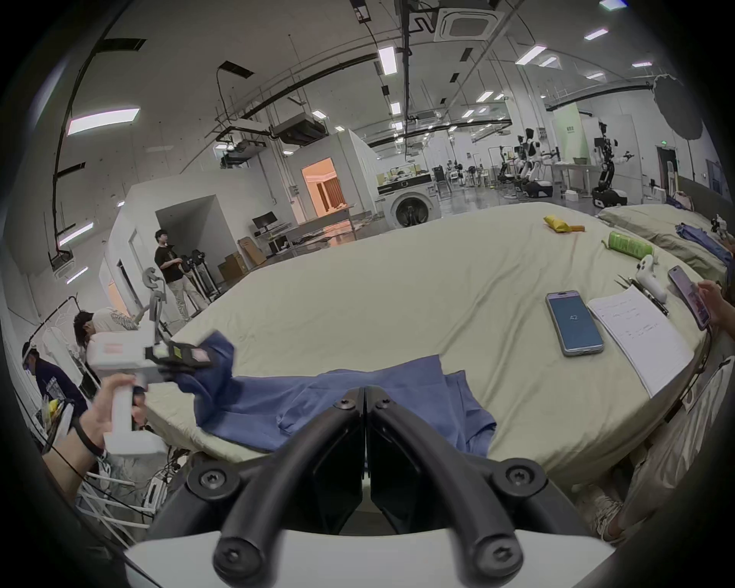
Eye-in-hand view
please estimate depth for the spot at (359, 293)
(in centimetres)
59.7 centimetres.
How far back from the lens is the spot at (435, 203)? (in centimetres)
209.8 centimetres.
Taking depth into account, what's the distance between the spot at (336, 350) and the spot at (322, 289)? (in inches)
13.1 inches.
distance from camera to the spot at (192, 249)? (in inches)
206.6 inches.
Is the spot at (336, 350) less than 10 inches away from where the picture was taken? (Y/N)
N.
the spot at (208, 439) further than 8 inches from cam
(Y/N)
Y.
